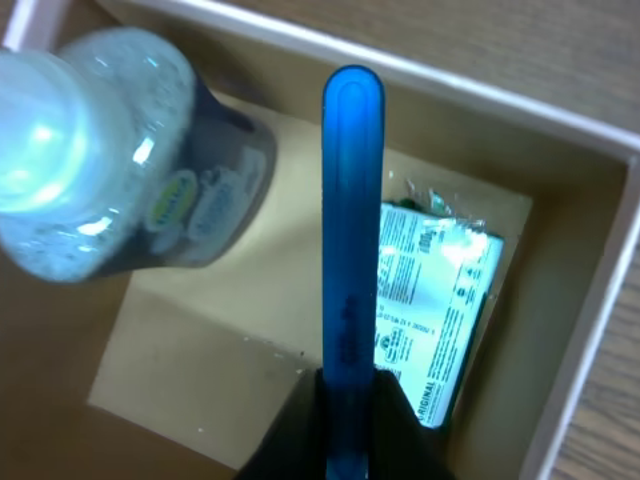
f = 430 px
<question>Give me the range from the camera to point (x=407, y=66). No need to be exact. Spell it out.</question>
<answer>Five inches.</answer>
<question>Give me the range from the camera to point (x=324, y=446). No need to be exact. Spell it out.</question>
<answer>Three inches.</answer>
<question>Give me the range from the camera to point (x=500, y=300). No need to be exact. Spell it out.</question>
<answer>Eight inches.</answer>
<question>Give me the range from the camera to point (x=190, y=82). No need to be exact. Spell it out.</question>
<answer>Five inches.</answer>
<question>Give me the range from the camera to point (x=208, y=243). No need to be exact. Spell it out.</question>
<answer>Eight inches.</answer>
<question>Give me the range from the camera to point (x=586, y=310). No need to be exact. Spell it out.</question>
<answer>Four inches.</answer>
